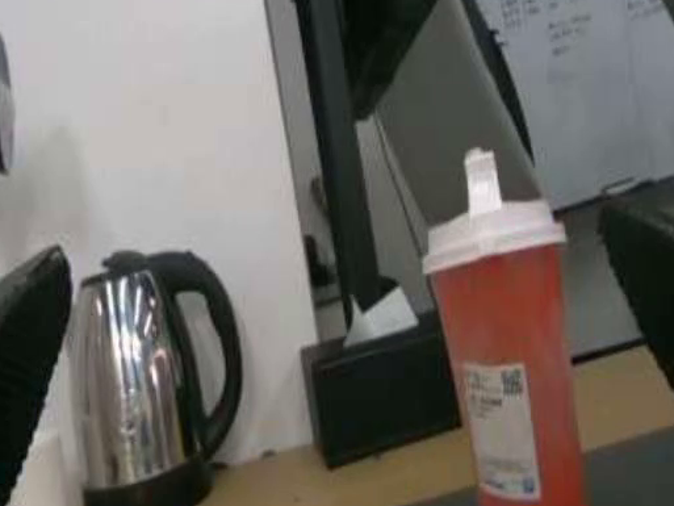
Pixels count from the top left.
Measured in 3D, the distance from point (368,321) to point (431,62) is 1.193 m.
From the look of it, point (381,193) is 3.215 m from the camera.
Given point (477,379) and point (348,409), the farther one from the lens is point (348,409).
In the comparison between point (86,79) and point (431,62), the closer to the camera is point (86,79).
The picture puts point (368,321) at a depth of 0.835 m.
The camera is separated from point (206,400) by 0.874 m.
